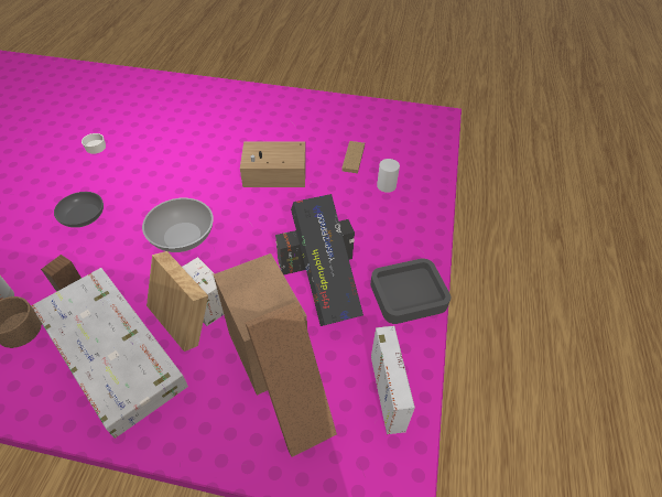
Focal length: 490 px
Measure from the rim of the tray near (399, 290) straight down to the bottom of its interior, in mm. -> 15 mm
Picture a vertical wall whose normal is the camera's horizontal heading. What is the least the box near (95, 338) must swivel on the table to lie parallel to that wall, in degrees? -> 48°
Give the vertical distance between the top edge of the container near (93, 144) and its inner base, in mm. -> 14 mm
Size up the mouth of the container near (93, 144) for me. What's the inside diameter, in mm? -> 40 mm
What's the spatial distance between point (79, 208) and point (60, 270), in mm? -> 196 mm
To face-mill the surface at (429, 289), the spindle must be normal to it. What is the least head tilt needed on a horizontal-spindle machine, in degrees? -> 89°
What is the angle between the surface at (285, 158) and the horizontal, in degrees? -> 0°
